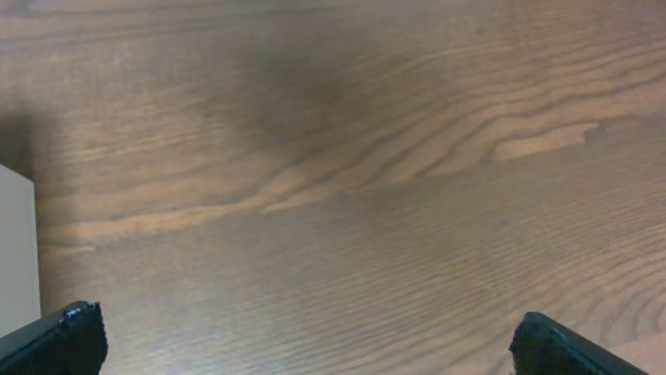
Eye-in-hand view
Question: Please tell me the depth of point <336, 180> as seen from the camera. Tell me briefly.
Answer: In camera coordinates, point <336, 180> has a depth of 39.3 cm.

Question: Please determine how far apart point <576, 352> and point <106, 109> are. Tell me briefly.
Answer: The estimated distance from point <106, 109> to point <576, 352> is 40.3 cm.

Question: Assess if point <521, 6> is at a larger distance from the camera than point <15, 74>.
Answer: Yes

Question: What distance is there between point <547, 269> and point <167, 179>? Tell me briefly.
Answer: From point <547, 269> to point <167, 179> it is 34.5 cm.

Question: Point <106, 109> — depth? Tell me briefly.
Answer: The scene depth at point <106, 109> is 38.0 cm.

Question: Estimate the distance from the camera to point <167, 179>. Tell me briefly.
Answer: The distance between the lens and point <167, 179> is 37.2 cm.

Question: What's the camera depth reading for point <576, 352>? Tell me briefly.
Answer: Point <576, 352> appears at a camera distance of 7.8 cm.

